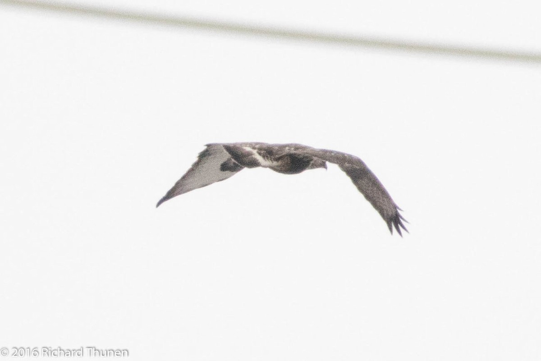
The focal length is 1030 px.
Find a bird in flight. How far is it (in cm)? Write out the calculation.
Position in the image: (286, 164)
Endpoints: (197, 160), (387, 192)
Apparent span = sqrt((387 - 197)^2 + (192 - 160)^2) = 193 px
True span: about 82.0 cm
Depth = focal length * true span / apparent span = 1030 * 82.0 / 193 = 437.6 cm
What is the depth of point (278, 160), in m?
4.37
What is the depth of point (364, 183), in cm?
437.5
